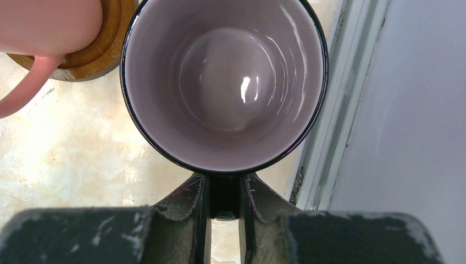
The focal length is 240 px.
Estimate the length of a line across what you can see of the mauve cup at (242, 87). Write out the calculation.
Real span ≈ 8.9 cm
Endpoints: (122, 87), (326, 87)
Span in pixels = 326 - 122 = 204 px
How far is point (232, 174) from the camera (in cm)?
10.5
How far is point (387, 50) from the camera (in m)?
0.204
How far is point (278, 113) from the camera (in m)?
0.127
